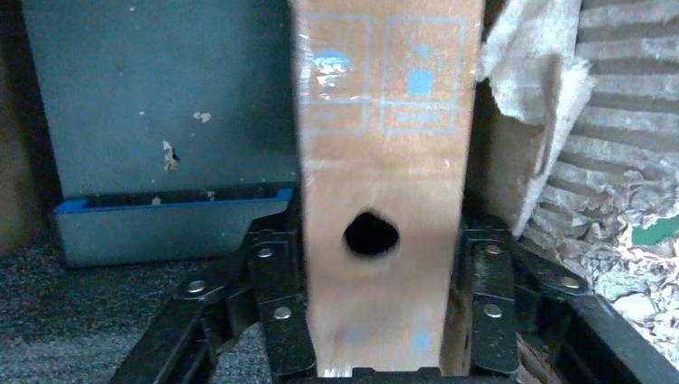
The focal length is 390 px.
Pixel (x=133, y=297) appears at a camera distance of 25 centimetres.
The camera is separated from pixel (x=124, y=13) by 26 centimetres.
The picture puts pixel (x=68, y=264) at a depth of 27 centimetres.
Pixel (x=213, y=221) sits 29 centimetres from the camera.
